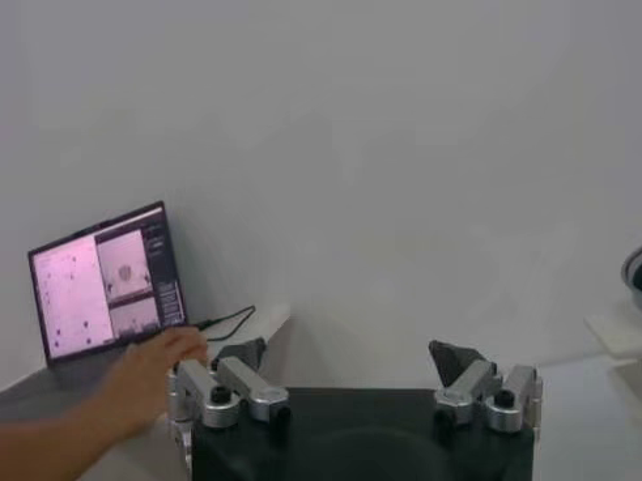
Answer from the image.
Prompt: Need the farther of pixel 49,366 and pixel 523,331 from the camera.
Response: pixel 49,366

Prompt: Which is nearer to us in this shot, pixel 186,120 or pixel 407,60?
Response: pixel 407,60

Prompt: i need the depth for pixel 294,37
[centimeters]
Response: 70.6

